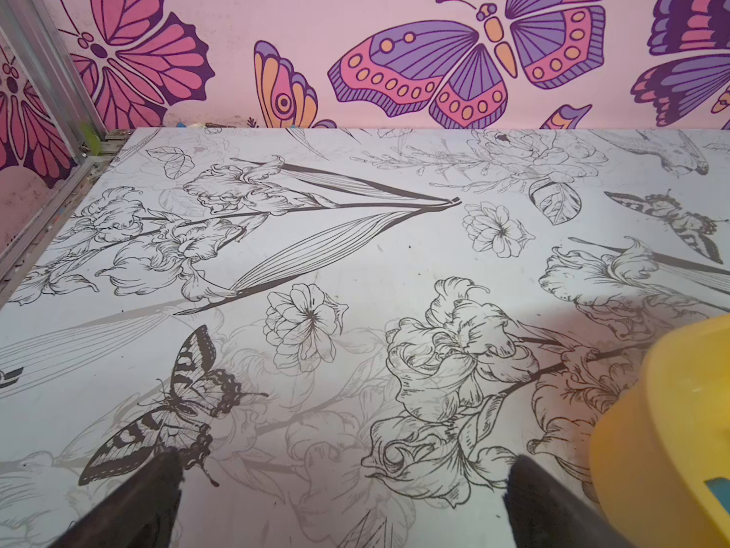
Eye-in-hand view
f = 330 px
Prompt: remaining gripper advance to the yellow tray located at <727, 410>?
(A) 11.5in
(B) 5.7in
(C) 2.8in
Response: (C) 2.8in

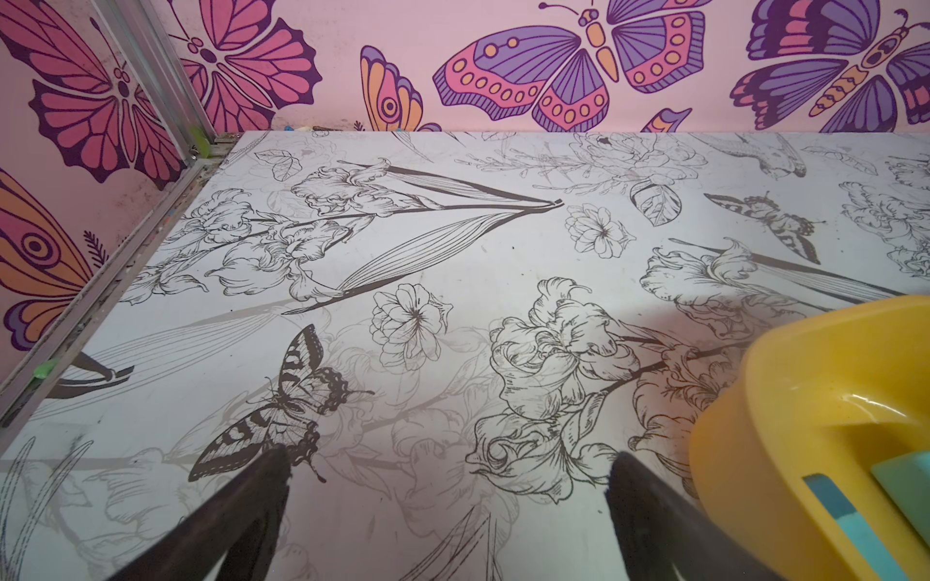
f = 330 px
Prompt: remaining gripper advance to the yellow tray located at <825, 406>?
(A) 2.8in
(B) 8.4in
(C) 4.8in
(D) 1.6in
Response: (A) 2.8in

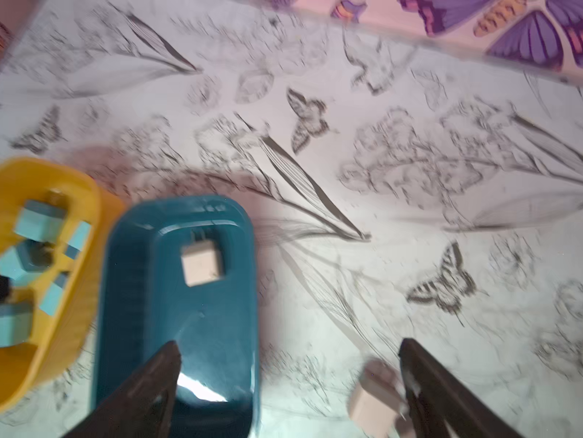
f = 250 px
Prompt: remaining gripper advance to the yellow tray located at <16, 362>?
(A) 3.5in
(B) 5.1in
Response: (B) 5.1in

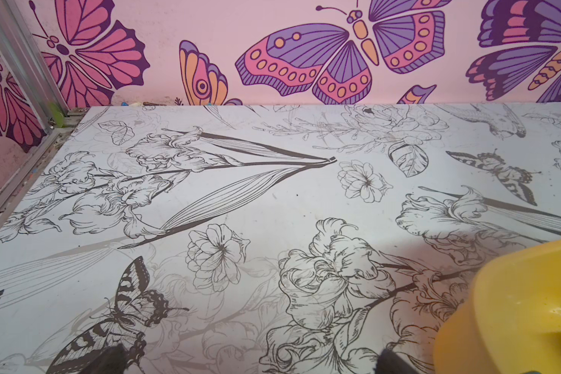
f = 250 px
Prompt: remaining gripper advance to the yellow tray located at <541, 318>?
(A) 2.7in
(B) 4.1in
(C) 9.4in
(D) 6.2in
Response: (A) 2.7in

